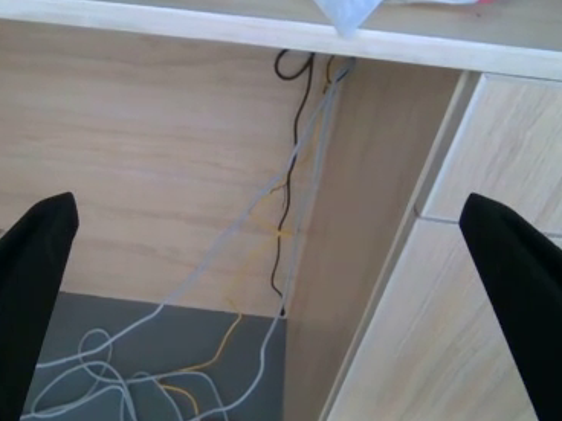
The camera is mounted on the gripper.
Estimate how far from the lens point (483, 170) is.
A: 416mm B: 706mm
A
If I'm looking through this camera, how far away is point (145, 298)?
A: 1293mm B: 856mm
A
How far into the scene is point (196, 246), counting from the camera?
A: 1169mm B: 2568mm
A
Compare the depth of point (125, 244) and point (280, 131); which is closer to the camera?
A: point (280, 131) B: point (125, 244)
A
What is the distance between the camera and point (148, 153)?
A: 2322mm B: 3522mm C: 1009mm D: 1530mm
C
